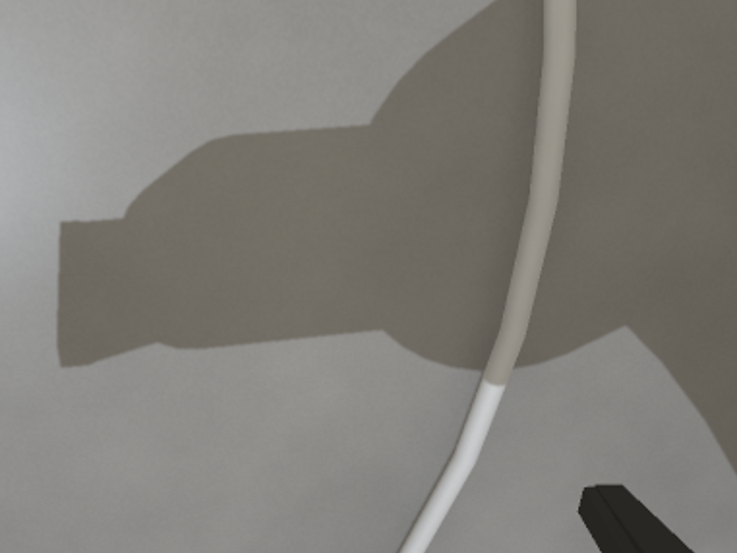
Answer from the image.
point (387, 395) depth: 15.2 centimeters
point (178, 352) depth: 13.4 centimeters
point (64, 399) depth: 13.1 centimeters
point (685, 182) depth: 15.2 centimeters
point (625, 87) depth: 14.0 centimeters
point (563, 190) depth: 14.5 centimeters
